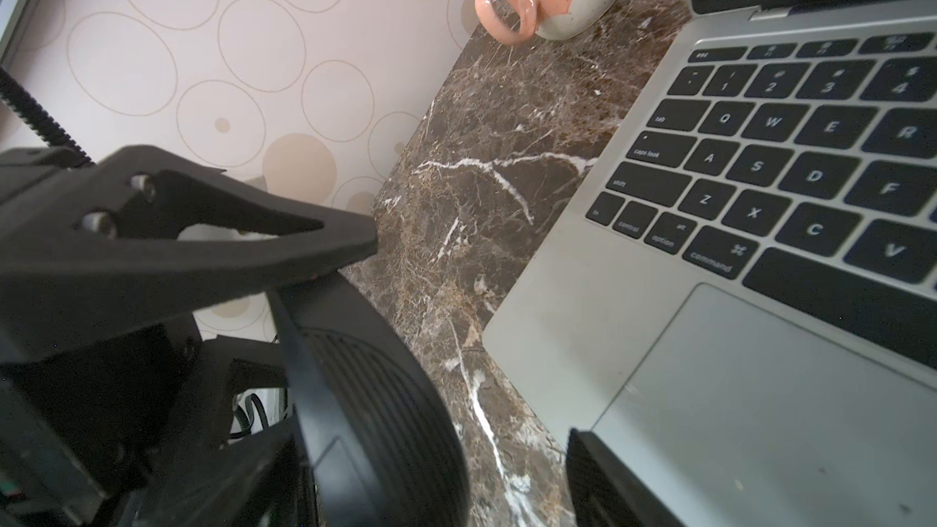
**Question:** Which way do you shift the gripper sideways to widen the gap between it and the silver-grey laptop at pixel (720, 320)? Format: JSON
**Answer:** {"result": "left"}

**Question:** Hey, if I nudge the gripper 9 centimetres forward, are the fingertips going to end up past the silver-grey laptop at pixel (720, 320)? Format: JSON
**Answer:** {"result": true}

